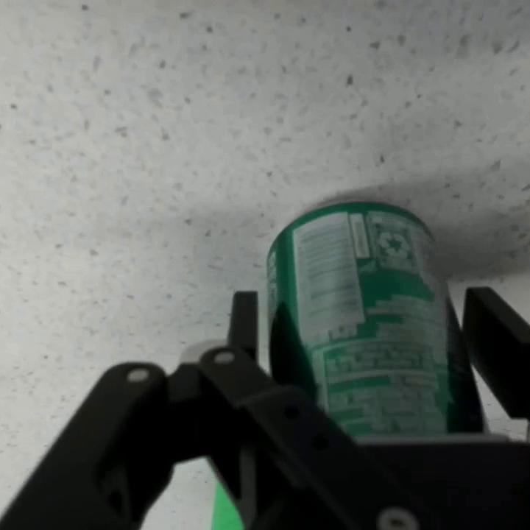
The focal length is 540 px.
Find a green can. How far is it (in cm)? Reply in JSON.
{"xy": [376, 346], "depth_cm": 13.2}
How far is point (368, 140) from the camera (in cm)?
16.0
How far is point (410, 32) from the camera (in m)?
0.137
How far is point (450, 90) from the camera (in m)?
0.149
